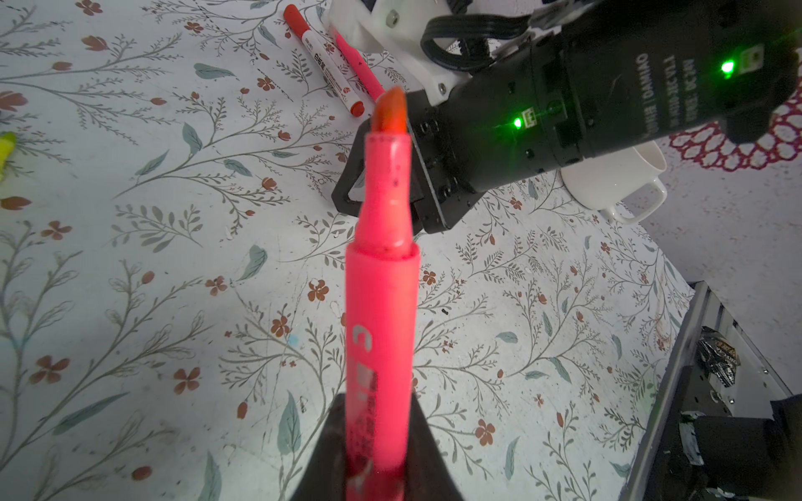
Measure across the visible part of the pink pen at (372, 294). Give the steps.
Physical size ≈ 1.4 cm
Edges: (346, 294), (417, 294)
Apparent size = 417 - 346 = 71 px
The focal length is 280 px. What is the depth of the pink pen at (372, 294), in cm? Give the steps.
Depth = focal length × physical size / apparent size = 280 × 1.4 / 71 = 5.5 cm
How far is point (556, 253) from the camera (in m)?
0.35
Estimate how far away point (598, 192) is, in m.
0.40
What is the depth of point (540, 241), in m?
0.35
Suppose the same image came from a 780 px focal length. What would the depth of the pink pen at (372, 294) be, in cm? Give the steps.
Depth = focal length × physical size / apparent size = 780 × 1.4 / 71 = 15.4 cm
